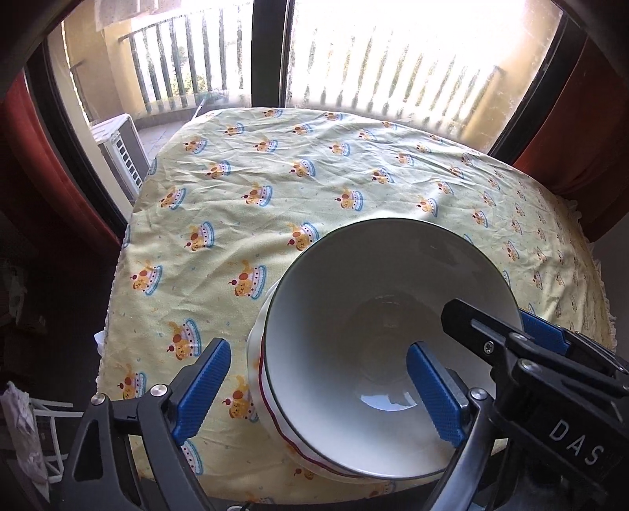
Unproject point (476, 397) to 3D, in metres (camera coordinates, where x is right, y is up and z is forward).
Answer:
(0.056, -0.043, 0.064)

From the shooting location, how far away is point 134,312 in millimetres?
192

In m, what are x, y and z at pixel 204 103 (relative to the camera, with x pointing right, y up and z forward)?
(-0.975, 1.486, 1.542)

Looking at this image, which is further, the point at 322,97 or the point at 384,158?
the point at 322,97

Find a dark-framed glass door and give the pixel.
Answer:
[271, 55]

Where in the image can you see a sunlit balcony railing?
(177,67)

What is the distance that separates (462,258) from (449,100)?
70.9 cm

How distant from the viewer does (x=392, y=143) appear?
1.247 feet

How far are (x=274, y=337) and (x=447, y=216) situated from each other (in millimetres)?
323

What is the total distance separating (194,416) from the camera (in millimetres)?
68

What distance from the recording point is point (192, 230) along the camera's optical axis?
0.25 meters

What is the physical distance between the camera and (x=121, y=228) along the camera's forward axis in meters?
0.91

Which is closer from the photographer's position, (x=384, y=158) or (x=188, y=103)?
(x=384, y=158)

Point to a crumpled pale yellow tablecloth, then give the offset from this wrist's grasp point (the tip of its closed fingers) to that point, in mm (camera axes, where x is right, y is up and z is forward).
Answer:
(315,189), offset (-2, 144, 167)

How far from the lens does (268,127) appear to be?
35.4 cm

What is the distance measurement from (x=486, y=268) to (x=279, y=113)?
17.17 inches

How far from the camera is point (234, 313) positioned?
0.22 metres

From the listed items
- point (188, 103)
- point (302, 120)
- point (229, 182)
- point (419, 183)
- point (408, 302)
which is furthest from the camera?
point (188, 103)

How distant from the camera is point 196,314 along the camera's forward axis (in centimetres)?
20.9

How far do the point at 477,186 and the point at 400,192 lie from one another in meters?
0.21
